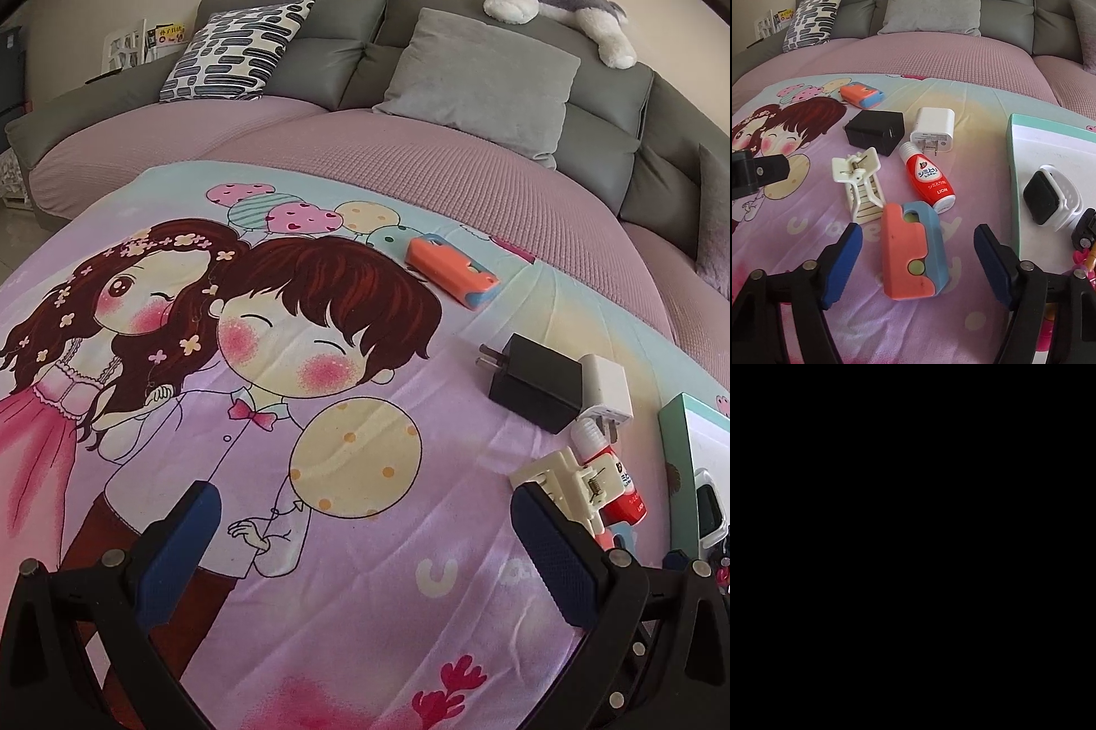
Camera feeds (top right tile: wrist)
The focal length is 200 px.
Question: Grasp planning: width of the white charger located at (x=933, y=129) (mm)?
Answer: ~39 millimetres

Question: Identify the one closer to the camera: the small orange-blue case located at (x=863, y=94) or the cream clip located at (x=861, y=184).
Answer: the cream clip

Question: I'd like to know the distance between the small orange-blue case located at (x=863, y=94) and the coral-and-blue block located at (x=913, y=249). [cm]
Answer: ~21.7 centimetres

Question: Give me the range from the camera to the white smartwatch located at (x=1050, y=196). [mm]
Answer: ~117 millimetres

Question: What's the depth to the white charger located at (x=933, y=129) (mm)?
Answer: ~185 millimetres

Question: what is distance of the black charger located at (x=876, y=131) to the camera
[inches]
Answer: ~7.1 inches

